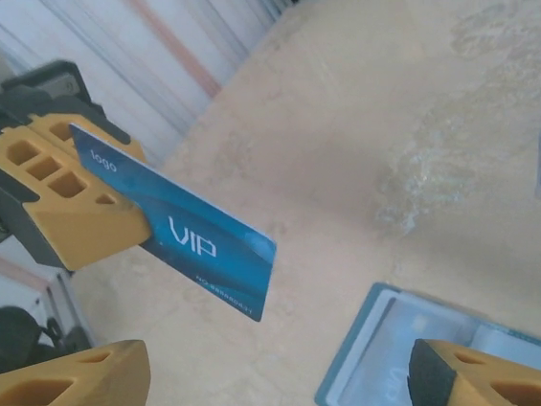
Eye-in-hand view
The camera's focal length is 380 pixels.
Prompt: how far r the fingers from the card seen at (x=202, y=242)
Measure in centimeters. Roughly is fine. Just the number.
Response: 5

